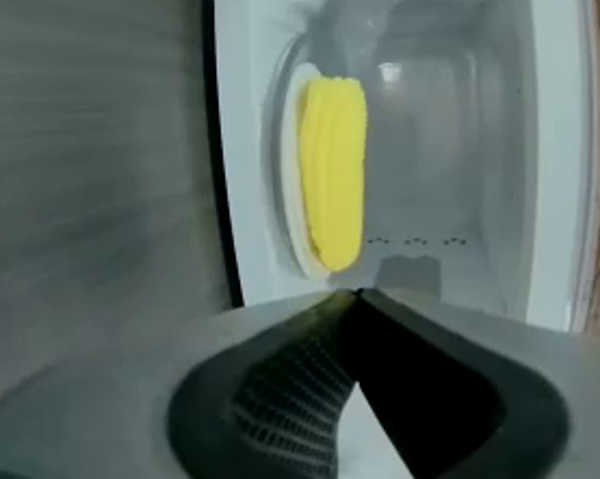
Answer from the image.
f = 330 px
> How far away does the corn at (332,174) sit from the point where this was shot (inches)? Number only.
9.4
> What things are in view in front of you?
A yellow ridged object, a white dish, a white-walled compartment, a grey surface and black gripper fingers
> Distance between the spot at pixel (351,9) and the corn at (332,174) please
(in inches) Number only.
7.9
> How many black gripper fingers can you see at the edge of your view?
Two
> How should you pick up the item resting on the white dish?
Close your fingers gently across its narrow sides and lift it without tipping the dish.
